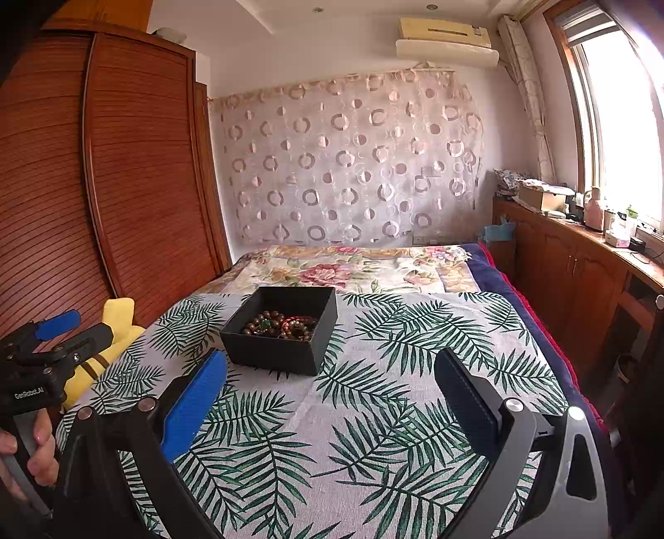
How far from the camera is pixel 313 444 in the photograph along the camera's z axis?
213 mm

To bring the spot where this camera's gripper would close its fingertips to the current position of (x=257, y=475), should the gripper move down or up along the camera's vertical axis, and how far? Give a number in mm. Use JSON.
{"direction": "down", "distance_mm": 147}

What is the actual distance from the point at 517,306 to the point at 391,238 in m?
1.483

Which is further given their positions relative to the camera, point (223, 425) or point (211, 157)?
point (211, 157)

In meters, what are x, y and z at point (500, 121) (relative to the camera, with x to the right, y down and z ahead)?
(1.471, -1.376, 1.533)

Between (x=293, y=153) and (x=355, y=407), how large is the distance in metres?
2.164

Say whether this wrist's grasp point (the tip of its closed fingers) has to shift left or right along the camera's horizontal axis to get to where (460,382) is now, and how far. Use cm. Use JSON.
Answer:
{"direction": "right", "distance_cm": 4.7}

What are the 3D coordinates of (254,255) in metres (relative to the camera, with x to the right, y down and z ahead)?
(-0.473, -0.152, 1.524)

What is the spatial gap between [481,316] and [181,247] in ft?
4.254

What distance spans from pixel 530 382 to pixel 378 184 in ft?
6.621

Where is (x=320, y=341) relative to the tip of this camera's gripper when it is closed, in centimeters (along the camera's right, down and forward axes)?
(-1.4, 4.1, 18.5)

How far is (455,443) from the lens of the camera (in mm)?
186

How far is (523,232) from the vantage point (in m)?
1.409

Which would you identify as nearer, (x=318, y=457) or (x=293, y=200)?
(x=318, y=457)

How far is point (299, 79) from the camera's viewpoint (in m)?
1.696

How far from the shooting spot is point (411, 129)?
5.736 ft

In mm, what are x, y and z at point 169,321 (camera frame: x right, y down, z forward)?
(-339, 86, 453)

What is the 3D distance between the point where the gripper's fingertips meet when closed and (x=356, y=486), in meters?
0.147

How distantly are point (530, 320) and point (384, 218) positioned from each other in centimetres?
159.5

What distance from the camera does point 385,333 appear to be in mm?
359

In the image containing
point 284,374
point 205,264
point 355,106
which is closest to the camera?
point 284,374

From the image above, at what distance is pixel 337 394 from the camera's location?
10.60 inches

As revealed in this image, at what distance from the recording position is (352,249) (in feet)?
5.017

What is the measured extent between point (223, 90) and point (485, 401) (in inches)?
108.13

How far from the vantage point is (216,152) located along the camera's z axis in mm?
2061

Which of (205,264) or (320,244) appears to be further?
(320,244)

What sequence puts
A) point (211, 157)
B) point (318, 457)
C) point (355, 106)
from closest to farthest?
point (318, 457)
point (355, 106)
point (211, 157)
